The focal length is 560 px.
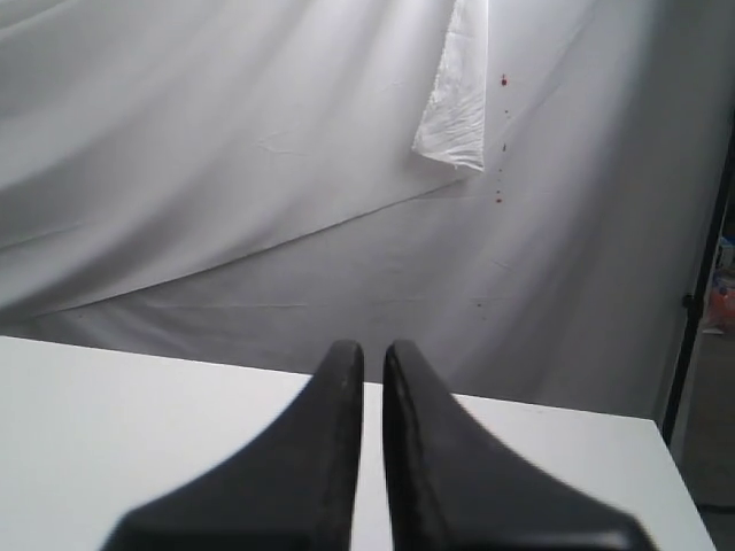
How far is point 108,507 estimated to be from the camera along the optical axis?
56.3cm

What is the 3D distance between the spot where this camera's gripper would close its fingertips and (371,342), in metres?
1.259

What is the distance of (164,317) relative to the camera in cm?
139.6

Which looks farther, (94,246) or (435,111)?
(94,246)

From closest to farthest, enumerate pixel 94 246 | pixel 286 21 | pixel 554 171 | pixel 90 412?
1. pixel 90 412
2. pixel 286 21
3. pixel 554 171
4. pixel 94 246

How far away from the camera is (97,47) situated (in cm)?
114.8

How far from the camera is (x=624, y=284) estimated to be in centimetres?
123.4

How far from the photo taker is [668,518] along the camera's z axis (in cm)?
58.3

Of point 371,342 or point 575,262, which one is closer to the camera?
point 575,262

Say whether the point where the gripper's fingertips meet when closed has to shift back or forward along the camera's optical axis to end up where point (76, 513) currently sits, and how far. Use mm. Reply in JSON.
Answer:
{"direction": "forward", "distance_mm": 433}

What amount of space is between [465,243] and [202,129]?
618 mm

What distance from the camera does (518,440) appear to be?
2.254ft

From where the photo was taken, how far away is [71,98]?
119.1cm

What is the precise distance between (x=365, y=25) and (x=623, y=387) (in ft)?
3.199

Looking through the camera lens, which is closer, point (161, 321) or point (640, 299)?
point (640, 299)

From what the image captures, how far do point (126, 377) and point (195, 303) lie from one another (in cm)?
60.3

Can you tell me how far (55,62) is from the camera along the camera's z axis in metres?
1.168

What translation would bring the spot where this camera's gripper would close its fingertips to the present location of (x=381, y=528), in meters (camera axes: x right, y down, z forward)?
(0.013, 0.236, 0.435)

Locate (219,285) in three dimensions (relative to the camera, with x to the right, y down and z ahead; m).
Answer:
(-0.349, 0.079, 1.348)

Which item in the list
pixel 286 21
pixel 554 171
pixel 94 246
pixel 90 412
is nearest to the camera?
pixel 90 412

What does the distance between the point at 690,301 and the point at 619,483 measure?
28.61 inches

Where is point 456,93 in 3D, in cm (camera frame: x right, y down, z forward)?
(17.6, -31.1, 111.2)

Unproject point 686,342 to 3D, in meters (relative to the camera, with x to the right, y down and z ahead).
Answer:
(0.693, 0.197, 1.241)

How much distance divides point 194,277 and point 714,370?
2019mm

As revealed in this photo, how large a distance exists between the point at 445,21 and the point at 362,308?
0.646 metres

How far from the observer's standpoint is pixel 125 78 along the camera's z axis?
116.5 centimetres

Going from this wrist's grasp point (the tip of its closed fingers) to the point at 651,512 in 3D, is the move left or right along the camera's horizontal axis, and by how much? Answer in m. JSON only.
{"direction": "right", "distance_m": 0.292}
